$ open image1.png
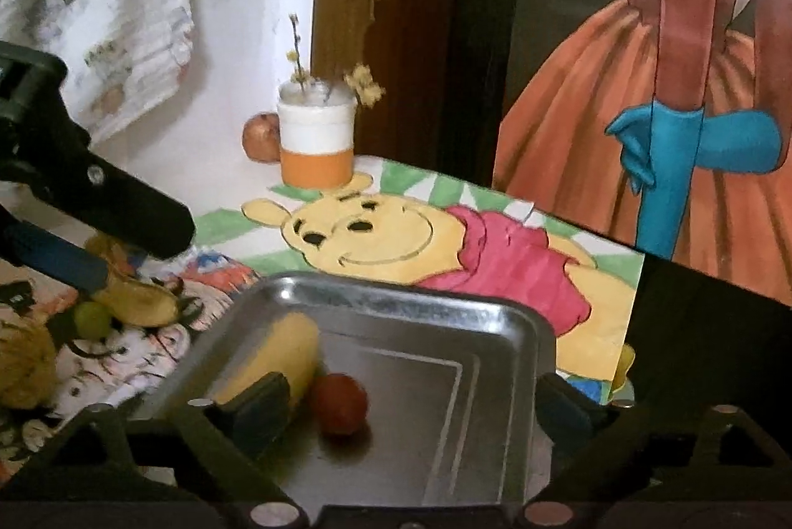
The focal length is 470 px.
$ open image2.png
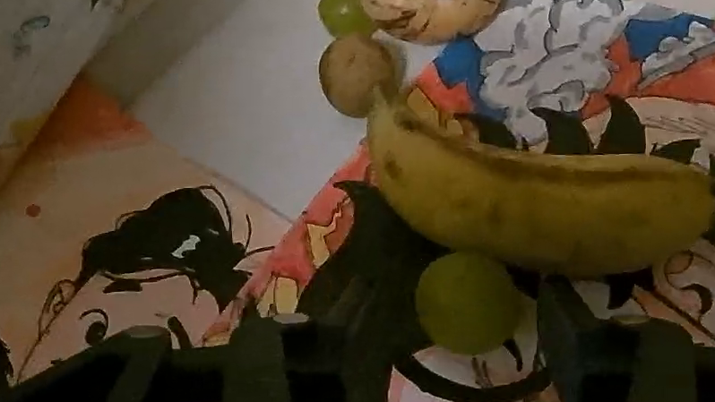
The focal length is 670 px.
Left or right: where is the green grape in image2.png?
right
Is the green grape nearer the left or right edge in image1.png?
left
